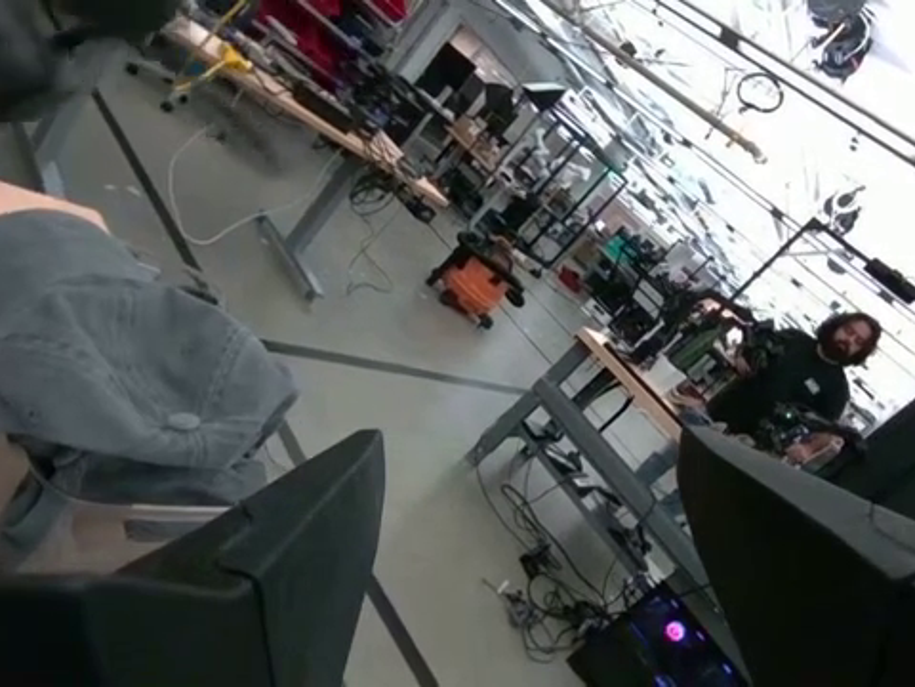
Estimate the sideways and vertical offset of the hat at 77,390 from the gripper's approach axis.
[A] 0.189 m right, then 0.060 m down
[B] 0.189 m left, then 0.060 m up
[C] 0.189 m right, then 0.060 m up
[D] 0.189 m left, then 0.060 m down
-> D
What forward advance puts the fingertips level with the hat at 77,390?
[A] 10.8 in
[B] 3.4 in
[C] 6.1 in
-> C
